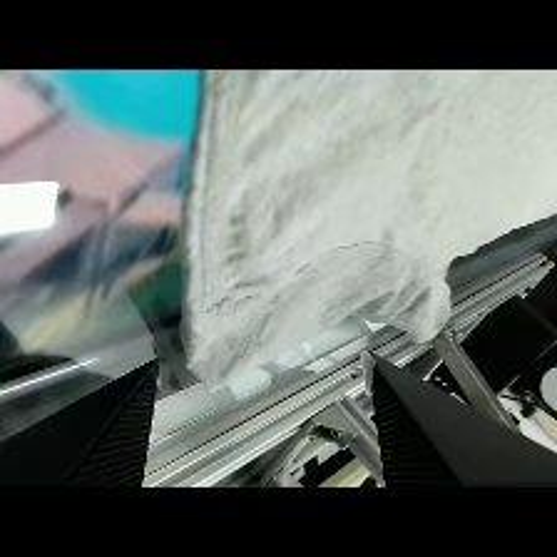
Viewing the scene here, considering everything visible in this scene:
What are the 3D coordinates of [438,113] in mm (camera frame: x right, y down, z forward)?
(70, -69, 234)

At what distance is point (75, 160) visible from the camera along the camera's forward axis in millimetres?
133

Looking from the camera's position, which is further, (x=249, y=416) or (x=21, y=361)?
(x=249, y=416)

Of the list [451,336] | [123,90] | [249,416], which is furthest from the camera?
[451,336]

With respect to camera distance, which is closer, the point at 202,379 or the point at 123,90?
the point at 123,90

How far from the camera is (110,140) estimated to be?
0.446 feet

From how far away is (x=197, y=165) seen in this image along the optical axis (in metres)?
0.162

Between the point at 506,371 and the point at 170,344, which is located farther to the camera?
the point at 506,371

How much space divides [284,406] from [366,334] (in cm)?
8.8

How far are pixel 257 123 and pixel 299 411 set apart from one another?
29.7cm

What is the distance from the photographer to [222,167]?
0.556 ft

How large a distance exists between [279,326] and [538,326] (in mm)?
505

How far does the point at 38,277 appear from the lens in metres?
0.154

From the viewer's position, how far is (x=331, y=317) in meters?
0.323

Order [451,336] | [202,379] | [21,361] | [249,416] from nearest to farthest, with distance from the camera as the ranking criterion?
[21,361]
[202,379]
[249,416]
[451,336]

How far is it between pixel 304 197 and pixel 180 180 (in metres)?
0.063

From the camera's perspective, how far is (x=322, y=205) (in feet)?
0.742

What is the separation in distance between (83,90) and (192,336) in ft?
0.418

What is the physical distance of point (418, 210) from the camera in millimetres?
301

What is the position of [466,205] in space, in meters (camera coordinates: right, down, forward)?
(0.120, -0.048, 0.347)

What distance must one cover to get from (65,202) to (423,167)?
0.175m

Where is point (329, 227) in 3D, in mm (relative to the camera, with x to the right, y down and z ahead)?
(29, -25, 245)

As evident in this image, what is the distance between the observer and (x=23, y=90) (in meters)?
0.113
